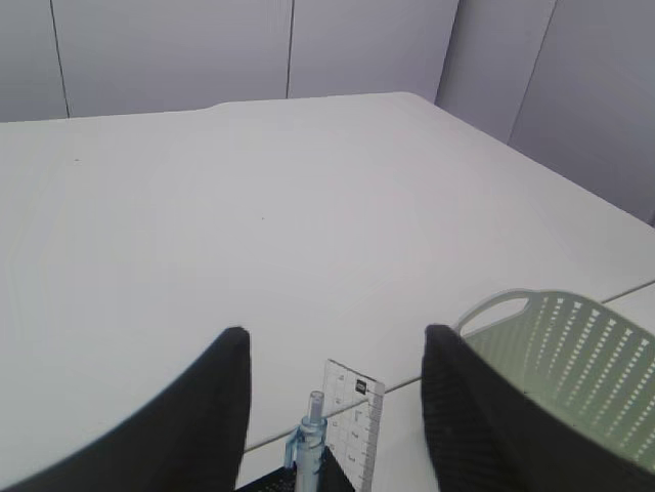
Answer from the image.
Should someone behind the camera, looking the same way, grab the basket located at (578, 359) with their right or left hand to avoid reaching across their body? Answer: right
Bucketing x into two bins where bin 0 is the left half, which does the part of the basket located at (578, 359) fall in, column 1 or column 0? Answer: column 1
